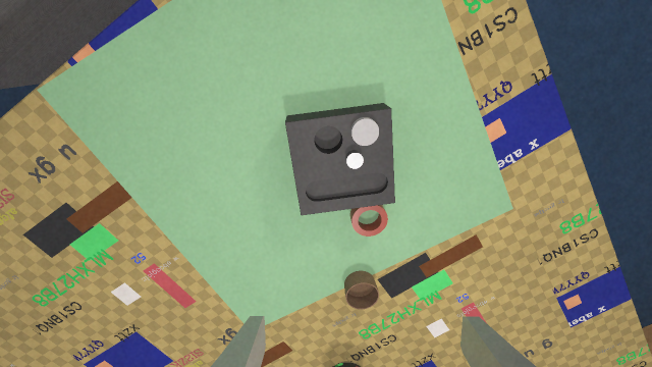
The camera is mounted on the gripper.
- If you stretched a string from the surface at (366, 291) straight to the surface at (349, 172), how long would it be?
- 8 inches.
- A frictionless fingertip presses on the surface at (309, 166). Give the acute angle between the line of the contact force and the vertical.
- 0°.
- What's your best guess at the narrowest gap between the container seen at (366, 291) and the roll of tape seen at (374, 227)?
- 3 inches.
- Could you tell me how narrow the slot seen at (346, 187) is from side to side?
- 1 inch.
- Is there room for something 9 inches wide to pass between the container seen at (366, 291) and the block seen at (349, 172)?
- Nope.
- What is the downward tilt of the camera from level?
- 67°.
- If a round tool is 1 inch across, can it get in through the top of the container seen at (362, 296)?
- Yep.
